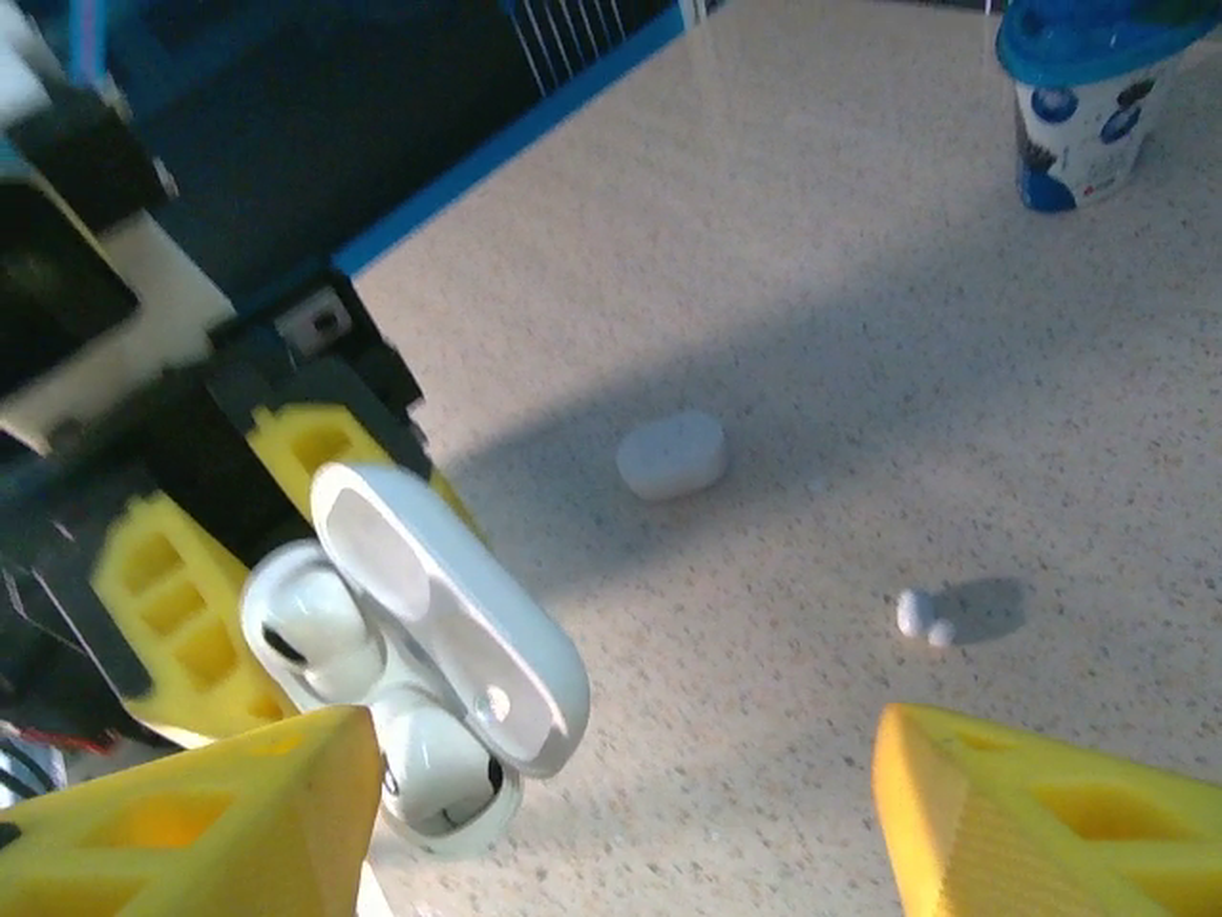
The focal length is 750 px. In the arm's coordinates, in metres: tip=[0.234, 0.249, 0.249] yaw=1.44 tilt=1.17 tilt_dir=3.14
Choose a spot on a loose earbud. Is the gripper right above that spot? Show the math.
Loose earbud: pixel (911, 612)
Where the gripper would land: below the image
Gap right in the image ≈ 0.061 m
Gap up in the image ≈ 0.121 m
Image right, in the arm's axes = (cos(yaw), sin(yaw)) = (cos(1.44), sin(1.44)) = (0.130, 0.991)
Image up, in the arm's axes = (-sin(yaw), cos(yaw)) = (-0.991, 0.130)
Move = gap right * image right + gap up * image up = 0.061 * (0.130, 0.991) + 0.121 * (-0.991, 0.130) = (-0.112, 0.076) m
Target = tip + move = (0.234, 0.249) + (-0.112, 0.076) = (0.122, 0.325) m
Distance to move = sqrt((-0.112)^2 + 0.076^2) = 0.135 m
Lined up (within 0.02 m)? 0.135 >= 0.02, so no
